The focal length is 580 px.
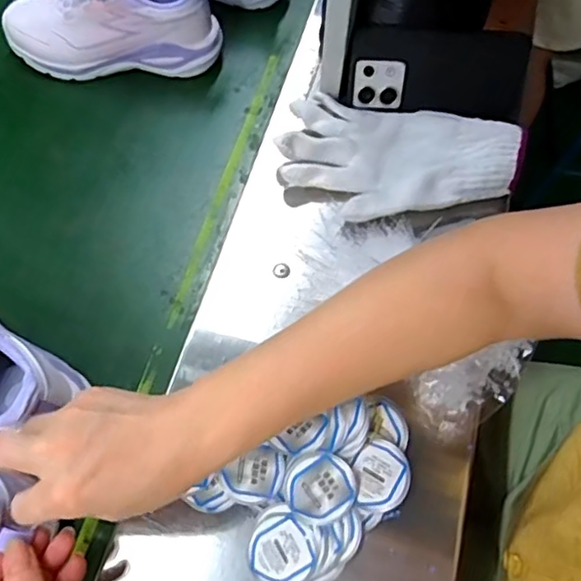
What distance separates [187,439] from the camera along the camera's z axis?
0.33 m

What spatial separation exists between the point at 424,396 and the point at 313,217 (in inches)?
7.46

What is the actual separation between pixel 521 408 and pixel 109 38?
54.4 centimetres

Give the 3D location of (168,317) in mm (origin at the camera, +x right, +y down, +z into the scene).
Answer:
(-106, 23, 505)

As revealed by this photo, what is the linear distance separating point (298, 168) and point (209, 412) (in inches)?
10.15

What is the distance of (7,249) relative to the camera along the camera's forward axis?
0.54 meters

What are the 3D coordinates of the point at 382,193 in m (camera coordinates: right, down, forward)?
(0.082, -0.087, 0.524)

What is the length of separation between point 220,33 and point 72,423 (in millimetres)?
454

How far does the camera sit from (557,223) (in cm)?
33.5

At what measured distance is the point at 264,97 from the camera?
0.61 metres

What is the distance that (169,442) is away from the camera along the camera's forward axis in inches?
13.04

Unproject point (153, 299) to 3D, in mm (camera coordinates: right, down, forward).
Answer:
(-119, 8, 509)

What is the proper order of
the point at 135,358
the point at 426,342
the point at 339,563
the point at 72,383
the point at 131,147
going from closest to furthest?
the point at 426,342
the point at 339,563
the point at 72,383
the point at 135,358
the point at 131,147

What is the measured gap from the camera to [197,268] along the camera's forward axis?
526 mm

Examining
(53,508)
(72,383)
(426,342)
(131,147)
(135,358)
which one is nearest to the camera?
(53,508)

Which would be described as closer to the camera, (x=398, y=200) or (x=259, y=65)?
(x=398, y=200)

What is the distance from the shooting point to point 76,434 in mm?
326

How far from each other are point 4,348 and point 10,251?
0.15 meters

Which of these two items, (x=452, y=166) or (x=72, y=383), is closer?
(x=72, y=383)

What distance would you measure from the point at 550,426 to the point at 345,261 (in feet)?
0.83

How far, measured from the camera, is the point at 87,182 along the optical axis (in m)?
0.56

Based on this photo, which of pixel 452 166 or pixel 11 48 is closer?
pixel 452 166

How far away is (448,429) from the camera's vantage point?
43.5 cm
